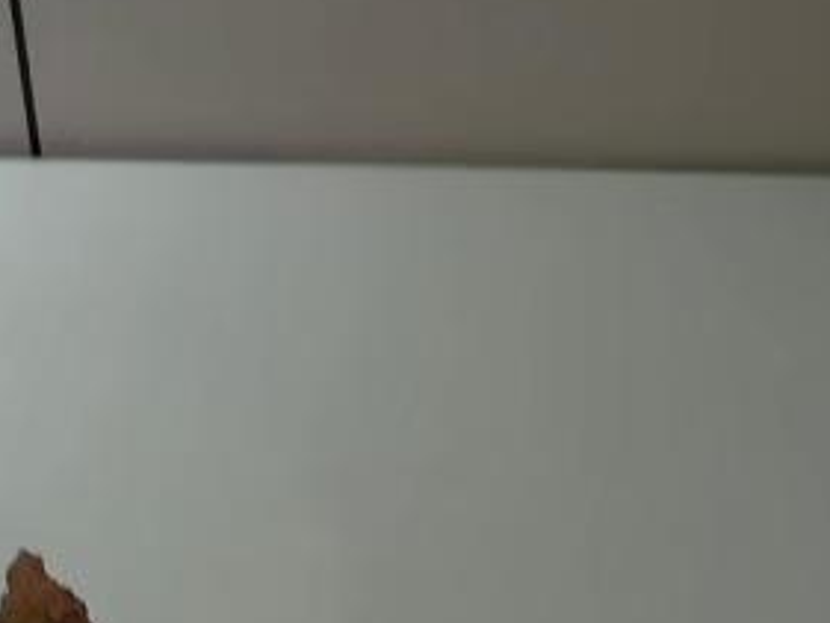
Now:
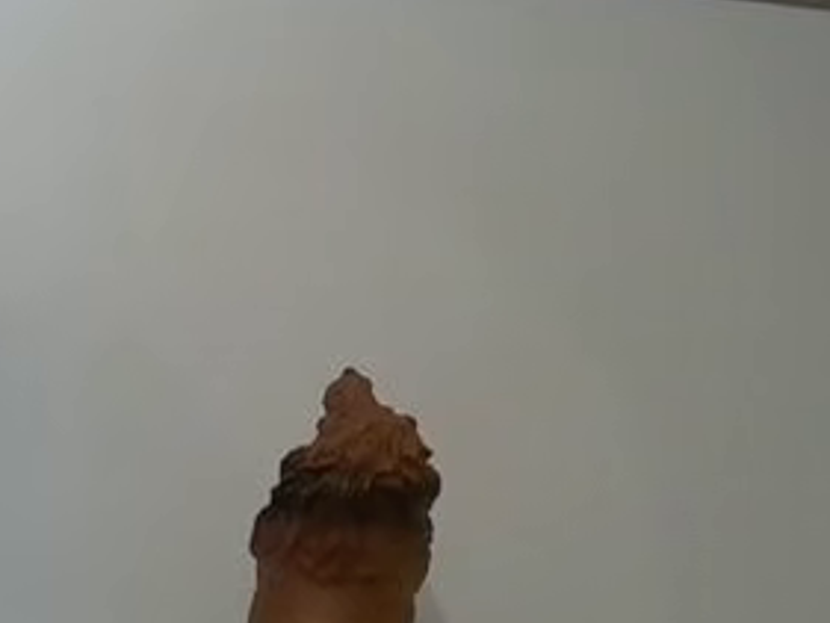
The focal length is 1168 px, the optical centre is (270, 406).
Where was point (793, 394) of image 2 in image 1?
[476, 513]
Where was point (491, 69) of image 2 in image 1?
[241, 253]
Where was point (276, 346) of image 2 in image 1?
[41, 515]
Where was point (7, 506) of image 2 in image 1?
out of view
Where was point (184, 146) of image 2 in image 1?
out of view
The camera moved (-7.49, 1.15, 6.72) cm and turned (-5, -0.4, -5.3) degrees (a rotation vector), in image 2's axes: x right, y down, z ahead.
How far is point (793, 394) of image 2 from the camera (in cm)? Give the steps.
In image 1: (476, 513)
Lens distortion: small
With the camera's turn undone = (476, 513) rotated by (5, 0.4, 5.3) degrees = (477, 430)
Parallax in x = 477 - 793 = -316 px
Pixels from centre = 477 - 270 = 207 px
Depth = (focal length * move right - pixels from centre * move ahead) / parallax = (1168 * (-7.49) - 207 * 6.72) / (-316) = (-8748.32 - 1391.04) / (-316) = -10139.36 / (-316) = 32.1 cm
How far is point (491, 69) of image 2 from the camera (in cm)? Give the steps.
In image 1: (241, 253)
Lens distortion: small
With the camera's turn undone = (241, 253) rotated by (5, 0.4, 5.3) degrees = (268, 146)
Parallax in x = 268 - 491 = -223 px
Pixels from centre = 268 - 270 = -2 px
Depth = (focal length * move right - pixels from centre * move ahead) / parallax = (1168 * (-7.49) - (-2) * 6.72) / (-223) = (-8748.32 - (-13.44)) / (-223) = -8734.88 / (-223) = 39.2 cm
